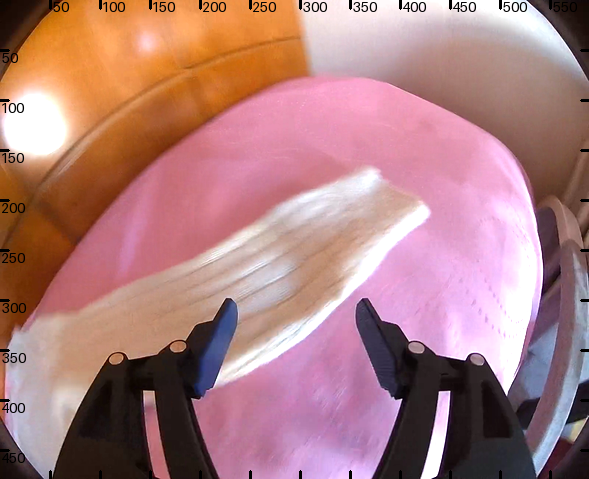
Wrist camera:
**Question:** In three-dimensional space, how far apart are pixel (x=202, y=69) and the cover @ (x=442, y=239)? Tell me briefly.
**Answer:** Approximately 50.6 cm.

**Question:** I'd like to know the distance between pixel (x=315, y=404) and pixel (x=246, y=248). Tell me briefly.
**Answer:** Looks like 13.7 cm.

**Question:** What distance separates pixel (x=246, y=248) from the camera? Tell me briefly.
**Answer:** Estimated at 19.7 cm.

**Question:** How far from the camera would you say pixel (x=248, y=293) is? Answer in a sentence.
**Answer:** I'd estimate 17.1 cm.

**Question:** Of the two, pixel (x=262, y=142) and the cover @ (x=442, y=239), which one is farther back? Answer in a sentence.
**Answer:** Pixel (x=262, y=142) is deeper.

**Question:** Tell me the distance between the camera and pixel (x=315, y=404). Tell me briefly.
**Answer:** Maybe 12.1 cm.

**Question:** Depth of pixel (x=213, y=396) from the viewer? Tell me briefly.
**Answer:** 13.3 cm, roughly.

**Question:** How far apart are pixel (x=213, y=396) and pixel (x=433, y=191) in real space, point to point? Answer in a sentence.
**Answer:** That's roughly 26.1 cm.

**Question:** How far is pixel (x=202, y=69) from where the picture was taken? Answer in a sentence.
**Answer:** That's 33.2 cm.

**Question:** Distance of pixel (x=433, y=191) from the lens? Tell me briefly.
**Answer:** 18.7 cm.

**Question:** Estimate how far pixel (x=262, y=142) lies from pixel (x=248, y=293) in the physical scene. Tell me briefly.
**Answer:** Somewhere around 21.2 cm.

